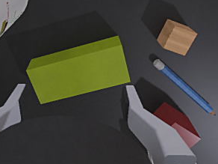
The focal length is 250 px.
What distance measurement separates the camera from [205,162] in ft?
1.170

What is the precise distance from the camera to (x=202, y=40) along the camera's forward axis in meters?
0.269

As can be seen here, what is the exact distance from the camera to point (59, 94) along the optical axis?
0.254m

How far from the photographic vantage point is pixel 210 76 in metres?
0.291

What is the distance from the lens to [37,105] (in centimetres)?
29.1

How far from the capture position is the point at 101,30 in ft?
0.830

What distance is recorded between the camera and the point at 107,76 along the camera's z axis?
248 millimetres

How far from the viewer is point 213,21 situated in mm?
260
